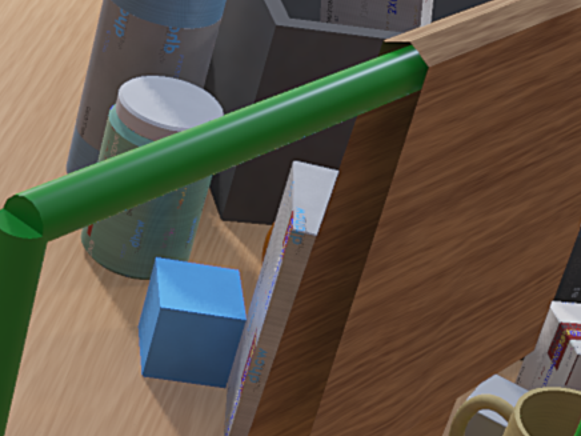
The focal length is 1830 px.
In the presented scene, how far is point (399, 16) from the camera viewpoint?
1459 millimetres

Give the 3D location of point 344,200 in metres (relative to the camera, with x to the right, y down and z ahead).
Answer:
(0.019, -0.006, 0.644)

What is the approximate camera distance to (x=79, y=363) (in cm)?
120.8

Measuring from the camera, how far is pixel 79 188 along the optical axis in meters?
0.476

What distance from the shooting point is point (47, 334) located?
48.27 inches

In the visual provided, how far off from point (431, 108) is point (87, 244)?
728 millimetres

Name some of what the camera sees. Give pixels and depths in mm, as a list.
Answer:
- cube [191, 323]: 1194 mm

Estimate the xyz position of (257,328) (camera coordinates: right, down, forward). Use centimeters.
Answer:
(-2.0, 6.8, 113.0)

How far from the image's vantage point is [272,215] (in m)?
1.416

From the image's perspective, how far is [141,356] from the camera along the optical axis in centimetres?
122.5

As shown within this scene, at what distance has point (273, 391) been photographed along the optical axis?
685mm

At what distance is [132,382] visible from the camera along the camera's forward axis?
1.206 m

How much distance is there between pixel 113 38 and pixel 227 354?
0.264 metres
